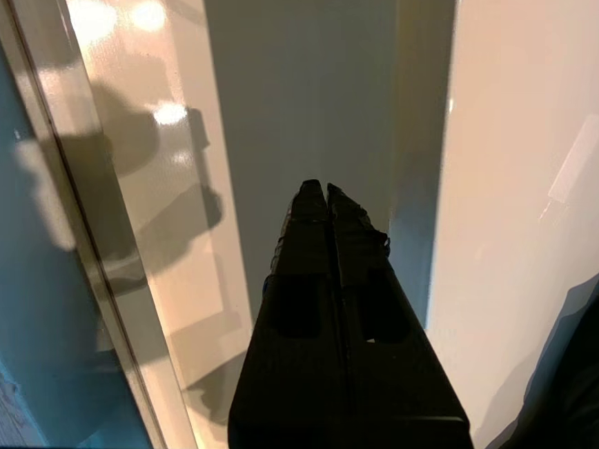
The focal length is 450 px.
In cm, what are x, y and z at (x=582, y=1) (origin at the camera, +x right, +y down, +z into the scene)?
(6.2, -4.9, 9.9)

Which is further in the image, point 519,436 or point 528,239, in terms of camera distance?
point 519,436

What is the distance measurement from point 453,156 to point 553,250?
0.07 m

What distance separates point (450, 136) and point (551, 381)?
0.443ft

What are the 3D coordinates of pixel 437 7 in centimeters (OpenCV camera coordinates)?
(2.7, -4.2, 8.6)

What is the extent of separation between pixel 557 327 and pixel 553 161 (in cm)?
7.4

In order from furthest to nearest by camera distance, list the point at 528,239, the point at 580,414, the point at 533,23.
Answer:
1. the point at 580,414
2. the point at 528,239
3. the point at 533,23

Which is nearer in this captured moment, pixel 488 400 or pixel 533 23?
pixel 533 23

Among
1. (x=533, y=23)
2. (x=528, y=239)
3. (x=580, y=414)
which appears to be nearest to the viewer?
(x=533, y=23)

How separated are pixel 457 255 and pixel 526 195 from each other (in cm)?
2.6

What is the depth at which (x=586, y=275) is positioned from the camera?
0.16 meters

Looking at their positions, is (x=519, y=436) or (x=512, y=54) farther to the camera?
(x=519, y=436)

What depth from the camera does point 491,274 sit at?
12.6 centimetres

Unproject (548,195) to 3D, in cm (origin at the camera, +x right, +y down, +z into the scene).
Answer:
(6.9, -0.8, 12.5)

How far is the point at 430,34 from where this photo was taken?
0.293 feet

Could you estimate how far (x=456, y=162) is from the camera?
98 mm

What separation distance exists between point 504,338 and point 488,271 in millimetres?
37

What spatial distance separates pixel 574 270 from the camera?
0.503 feet

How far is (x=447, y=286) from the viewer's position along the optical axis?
116 mm

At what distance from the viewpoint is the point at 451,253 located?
0.364ft

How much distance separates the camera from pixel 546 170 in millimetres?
120

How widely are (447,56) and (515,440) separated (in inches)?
6.68

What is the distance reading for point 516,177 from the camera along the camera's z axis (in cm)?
11.4
